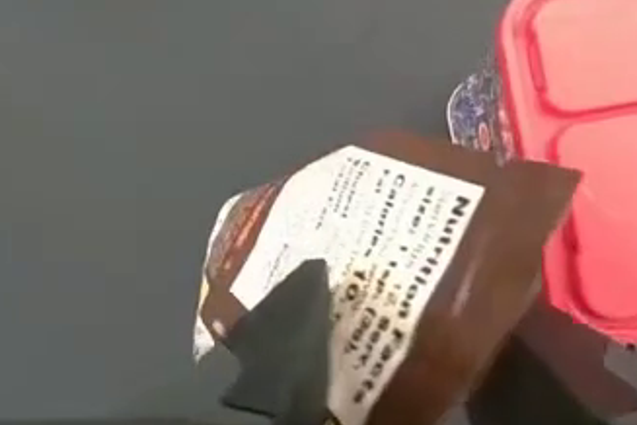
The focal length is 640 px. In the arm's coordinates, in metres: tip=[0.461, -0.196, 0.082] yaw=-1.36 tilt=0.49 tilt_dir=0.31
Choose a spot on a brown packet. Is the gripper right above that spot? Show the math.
Brown packet: at (425, 221)
Spot straight below the gripper: (385, 284)
Error right in the picture ~ 0.005 m
Error up in the picture ~ 0.010 m
Picture right, in the arm's axes = (cos(yaw), sin(yaw)) = (cos(-1.36), sin(-1.36)) = (0.209, -0.978)
Picture up, in the arm's axes = (-sin(yaw), cos(yaw)) = (0.978, 0.209)
Move = error right * picture right + error up * picture up = 0.005 * (0.209, -0.978) + 0.010 * (0.978, 0.209) = (0.011, -0.003) m
Goal = tip + move = (0.461, -0.196) + (0.011, -0.003) = (0.472, -0.199) m
Distance to move = sqrt(0.011**2 + (-0.003)**2) = 0.011 m
Lined up (within 0.02 m)? 0.011 < 0.02, so yes
